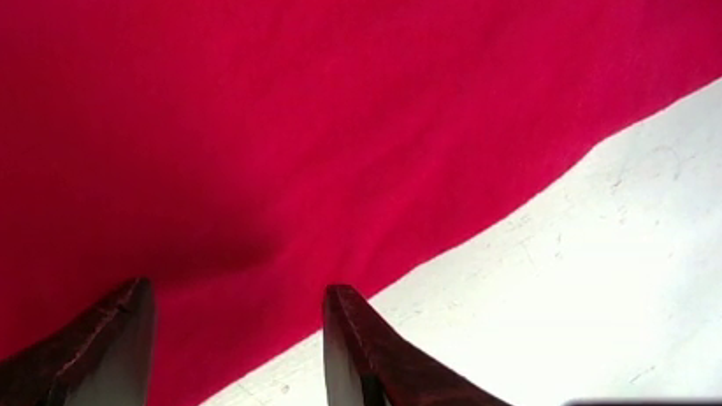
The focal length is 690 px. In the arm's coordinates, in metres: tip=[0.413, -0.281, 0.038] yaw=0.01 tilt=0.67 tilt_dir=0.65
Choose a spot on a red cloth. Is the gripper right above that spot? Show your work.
Red cloth: pixel (245, 48)
Spot straight below the gripper: (210, 273)
Error right in the image ~ 0.009 m
Error up in the image ~ 0.051 m
Image right, in the arm's axes = (cos(yaw), sin(yaw)) = (cos(0.01), sin(0.01)) = (1.000, 0.010)
Image up, in the arm's axes = (-sin(yaw), cos(yaw)) = (-0.010, 1.000)
Move = error right * image right + error up * image up = 0.009 * (1.000, 0.010) + 0.051 * (-0.010, 1.000) = (0.008, 0.051) m
Target = tip + move = (0.413, -0.281) + (0.008, 0.051) = (0.421, -0.230) m
Distance to move = sqrt(0.008**2 + 0.051**2) = 0.052 m
Lined up (within 0.02 m)? 0.052 >= 0.02, so no
